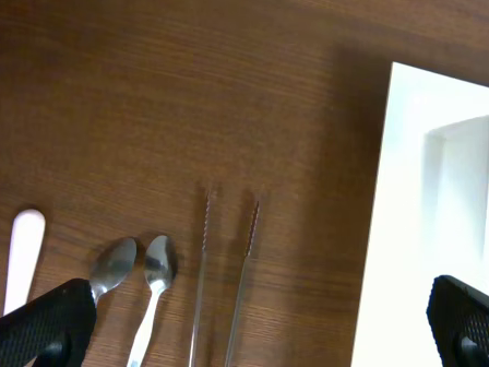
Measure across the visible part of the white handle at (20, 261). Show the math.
Actual size: about 2.0 cm
Endpoints: (8, 260), (35, 264)
Apparent size = sqrt((35 - 8)^2 + (264 - 260)^2) = 27 px
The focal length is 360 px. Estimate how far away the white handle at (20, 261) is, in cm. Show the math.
Depth = focal length * actual size / apparent size = 360 * 2.0 / 27 = 26.7 cm
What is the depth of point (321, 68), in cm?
33.3
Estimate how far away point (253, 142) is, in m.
0.310
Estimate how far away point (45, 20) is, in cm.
31.0
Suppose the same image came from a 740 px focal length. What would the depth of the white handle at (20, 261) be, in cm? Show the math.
Depth = focal length * actual size / apparent size = 740 * 2.0 / 27 = 54.8 cm
